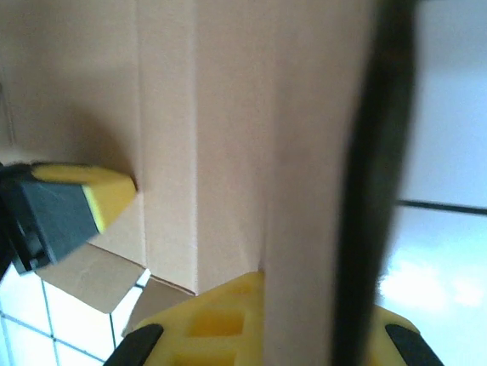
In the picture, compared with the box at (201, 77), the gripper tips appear lower.
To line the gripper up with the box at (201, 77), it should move 0.043 meters left and 0.028 meters up.
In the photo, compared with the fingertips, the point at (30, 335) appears lower.
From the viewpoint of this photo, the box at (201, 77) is 0.208 meters away.
